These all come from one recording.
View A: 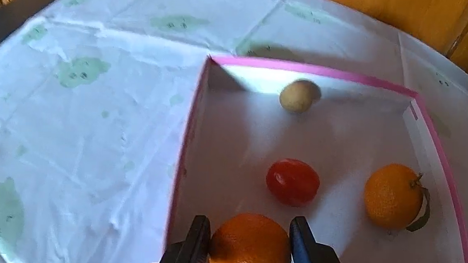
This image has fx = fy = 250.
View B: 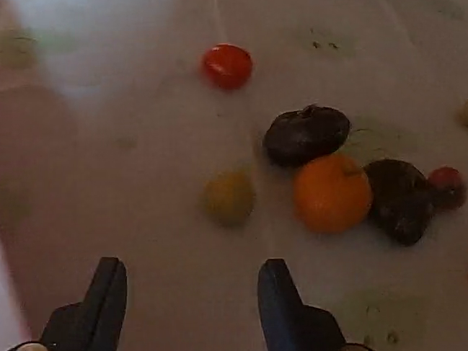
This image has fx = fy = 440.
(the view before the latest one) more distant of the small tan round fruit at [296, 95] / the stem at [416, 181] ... the small tan round fruit
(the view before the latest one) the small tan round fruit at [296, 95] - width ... 23 millimetres
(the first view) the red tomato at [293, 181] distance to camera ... 138 millimetres
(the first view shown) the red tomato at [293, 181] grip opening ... 31 millimetres
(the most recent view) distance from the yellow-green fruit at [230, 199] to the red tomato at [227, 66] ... 90 millimetres
